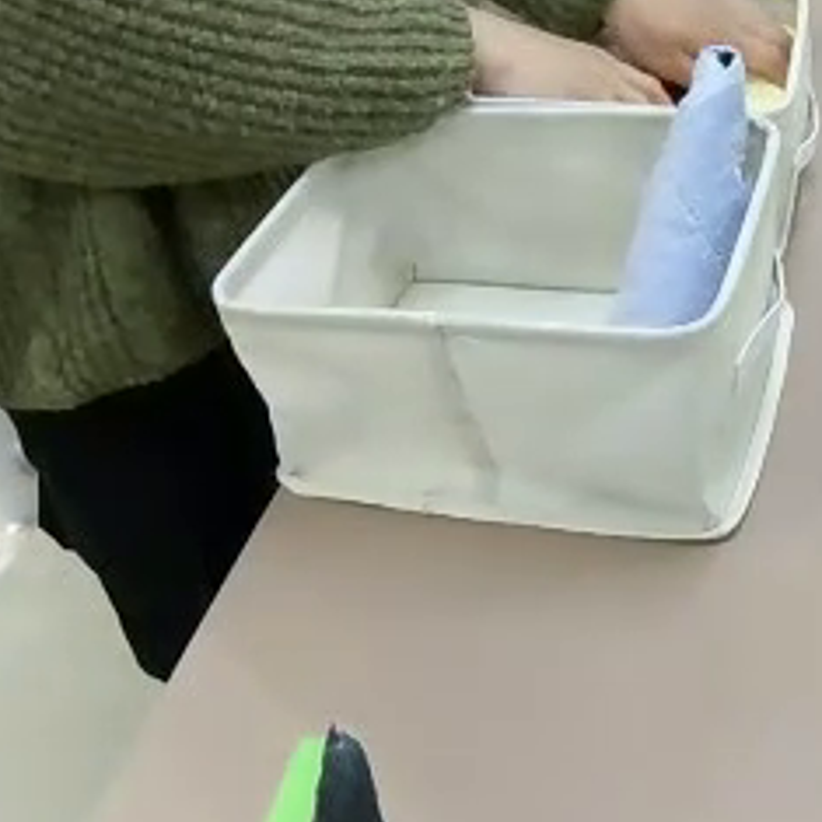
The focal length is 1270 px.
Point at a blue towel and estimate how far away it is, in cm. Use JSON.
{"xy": [697, 194], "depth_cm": 67.3}
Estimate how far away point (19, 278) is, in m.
0.744
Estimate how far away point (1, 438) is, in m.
2.323
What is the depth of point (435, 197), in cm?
83.5
